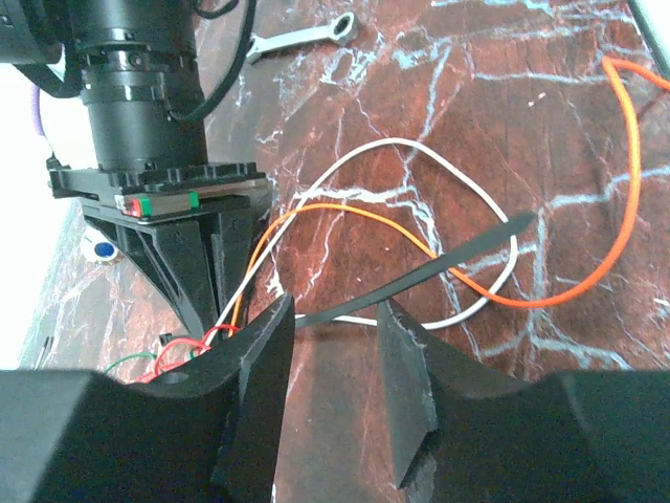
distance camera the surface at (273, 74)
30.4 cm
How far from the camera would you say the surface at (97, 453) is?
3.6 cm
Which is the closer of the two, the surface at (485, 114) or the surface at (259, 116)?
the surface at (485, 114)
For my depth test, please say which of the surface at (313, 48) and the surface at (424, 110) is the farther object.
the surface at (313, 48)
How far is the surface at (469, 86) from me, looking through this camera?
17.4 cm
